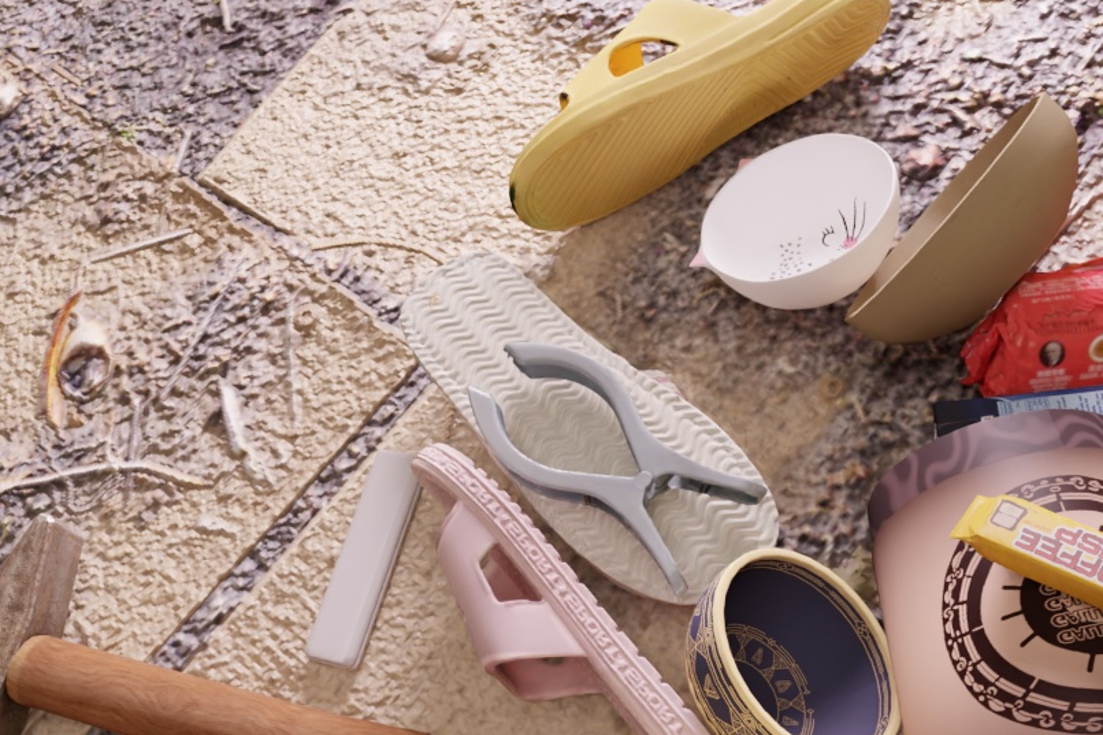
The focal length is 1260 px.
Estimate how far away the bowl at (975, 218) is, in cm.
66.2
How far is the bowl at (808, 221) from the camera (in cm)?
71.9
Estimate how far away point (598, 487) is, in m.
0.646
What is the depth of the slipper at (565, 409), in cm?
70.9
